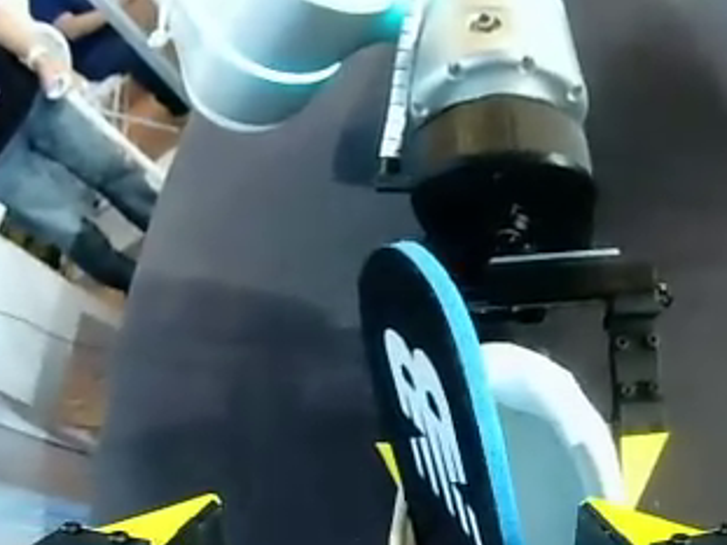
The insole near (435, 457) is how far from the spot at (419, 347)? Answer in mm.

about 29 mm

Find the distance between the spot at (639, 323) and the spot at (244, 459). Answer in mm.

about 237 mm

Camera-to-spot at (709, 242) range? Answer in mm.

about 228 mm

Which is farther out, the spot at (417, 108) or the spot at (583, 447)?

the spot at (417, 108)

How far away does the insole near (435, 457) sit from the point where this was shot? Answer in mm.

about 114 mm

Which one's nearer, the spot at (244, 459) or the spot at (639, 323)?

the spot at (639, 323)

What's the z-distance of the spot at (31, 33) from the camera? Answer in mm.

about 967 mm

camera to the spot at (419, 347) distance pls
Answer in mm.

about 113 mm

